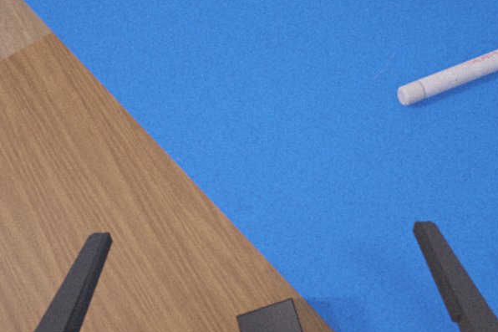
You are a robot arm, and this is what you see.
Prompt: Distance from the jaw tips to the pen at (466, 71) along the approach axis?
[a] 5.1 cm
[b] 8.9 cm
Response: b

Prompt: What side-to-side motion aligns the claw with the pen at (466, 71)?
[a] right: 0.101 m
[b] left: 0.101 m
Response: a

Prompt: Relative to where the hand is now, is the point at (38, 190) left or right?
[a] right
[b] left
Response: b

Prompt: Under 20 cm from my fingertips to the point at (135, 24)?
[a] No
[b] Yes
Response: b

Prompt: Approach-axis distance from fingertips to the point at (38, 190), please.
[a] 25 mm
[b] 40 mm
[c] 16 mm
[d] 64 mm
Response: d

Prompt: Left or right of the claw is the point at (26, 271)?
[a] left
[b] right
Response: a

